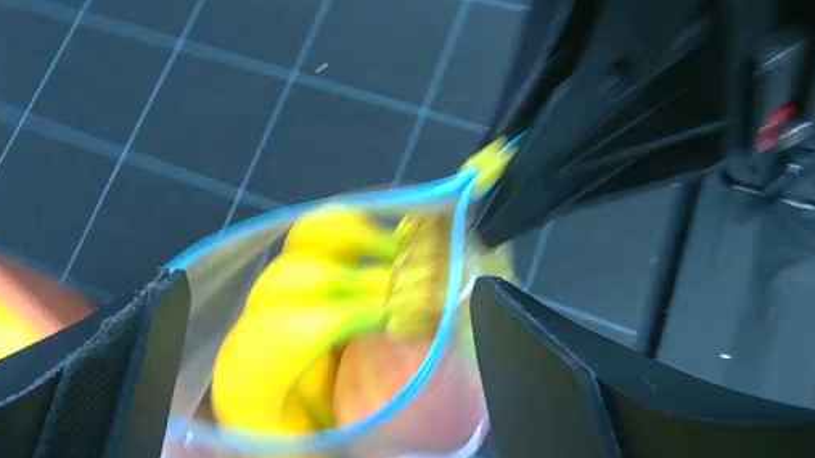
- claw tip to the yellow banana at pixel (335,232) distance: 9.0 centimeters
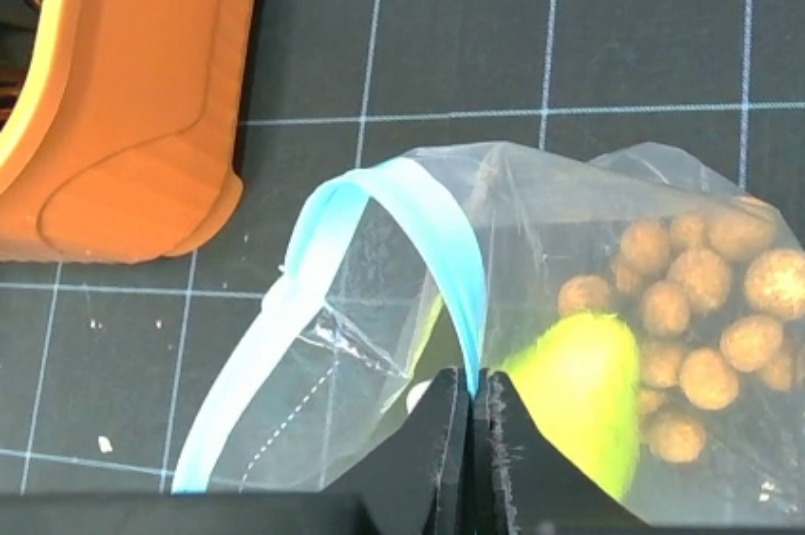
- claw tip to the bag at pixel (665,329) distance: 19.6 centimeters
